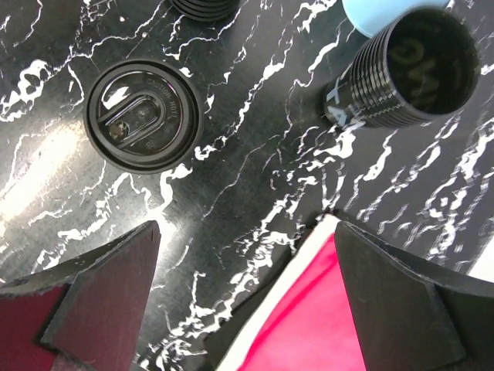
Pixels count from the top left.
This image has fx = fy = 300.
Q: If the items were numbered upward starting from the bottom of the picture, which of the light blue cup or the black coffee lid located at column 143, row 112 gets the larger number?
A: The light blue cup.
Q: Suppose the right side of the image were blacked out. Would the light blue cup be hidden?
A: Yes.
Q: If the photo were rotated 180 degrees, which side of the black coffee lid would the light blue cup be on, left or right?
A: Left.
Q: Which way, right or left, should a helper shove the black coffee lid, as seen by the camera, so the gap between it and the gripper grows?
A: Left.
